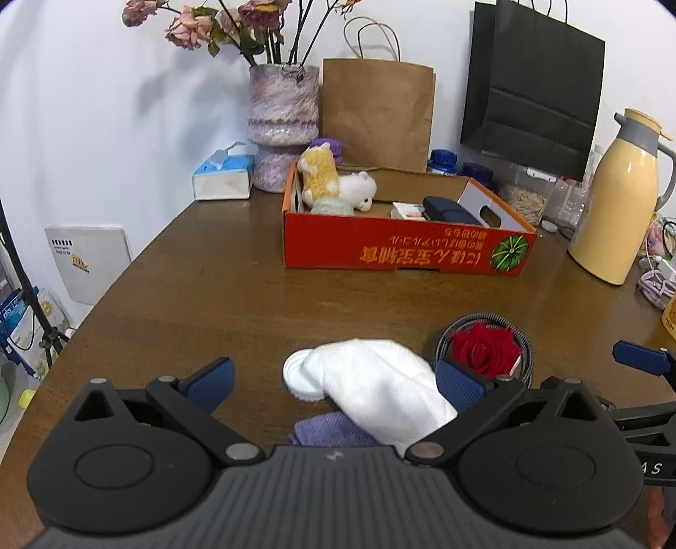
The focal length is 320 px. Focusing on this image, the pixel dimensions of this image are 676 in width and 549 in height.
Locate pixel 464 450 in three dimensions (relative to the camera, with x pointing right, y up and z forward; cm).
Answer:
(3.0, -3.9, 6.0)

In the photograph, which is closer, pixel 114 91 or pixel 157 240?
pixel 157 240

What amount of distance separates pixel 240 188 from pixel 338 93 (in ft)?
0.808

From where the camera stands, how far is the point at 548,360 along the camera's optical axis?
0.862 ft

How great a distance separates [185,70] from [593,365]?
0.861 m

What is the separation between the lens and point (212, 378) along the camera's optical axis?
0.371 ft

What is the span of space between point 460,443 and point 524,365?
20.5cm

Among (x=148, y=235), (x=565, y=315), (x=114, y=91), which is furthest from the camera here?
(x=148, y=235)

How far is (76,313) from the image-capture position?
969 mm

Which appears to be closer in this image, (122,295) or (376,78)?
(122,295)

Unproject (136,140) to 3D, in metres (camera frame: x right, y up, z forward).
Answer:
(-0.485, 0.343, 0.599)

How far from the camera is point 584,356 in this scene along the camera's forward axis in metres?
0.266

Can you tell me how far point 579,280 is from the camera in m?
0.402

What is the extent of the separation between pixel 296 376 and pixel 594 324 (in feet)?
1.269

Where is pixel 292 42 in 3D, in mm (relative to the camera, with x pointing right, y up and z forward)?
(-85, 467, 480)

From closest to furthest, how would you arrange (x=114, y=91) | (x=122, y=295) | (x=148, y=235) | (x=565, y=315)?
1. (x=122, y=295)
2. (x=565, y=315)
3. (x=114, y=91)
4. (x=148, y=235)

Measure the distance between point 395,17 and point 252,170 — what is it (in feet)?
1.374

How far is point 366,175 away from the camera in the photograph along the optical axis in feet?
1.562

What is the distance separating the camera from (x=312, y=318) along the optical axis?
0.969ft

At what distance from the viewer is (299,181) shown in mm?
496

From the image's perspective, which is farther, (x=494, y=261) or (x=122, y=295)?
(x=494, y=261)

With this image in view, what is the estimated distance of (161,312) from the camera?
0.927 feet

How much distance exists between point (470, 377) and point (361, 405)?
4.15 inches
